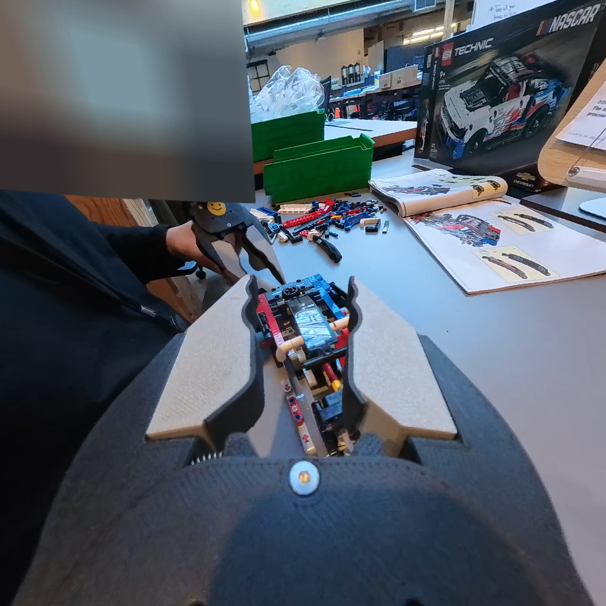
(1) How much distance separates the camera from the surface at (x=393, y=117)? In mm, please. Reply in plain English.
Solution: 3450 mm.
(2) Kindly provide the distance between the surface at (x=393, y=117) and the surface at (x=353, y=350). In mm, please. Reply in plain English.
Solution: It comes to 4379 mm.
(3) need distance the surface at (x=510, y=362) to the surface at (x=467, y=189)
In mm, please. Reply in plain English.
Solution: Best guess: 382 mm.
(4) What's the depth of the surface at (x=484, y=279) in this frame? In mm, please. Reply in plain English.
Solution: Depth: 320 mm.
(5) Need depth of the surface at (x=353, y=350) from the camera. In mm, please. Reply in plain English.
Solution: Somewhere near 86 mm.
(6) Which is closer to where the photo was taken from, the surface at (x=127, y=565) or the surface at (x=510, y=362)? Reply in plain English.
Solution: That would be the surface at (x=127, y=565).
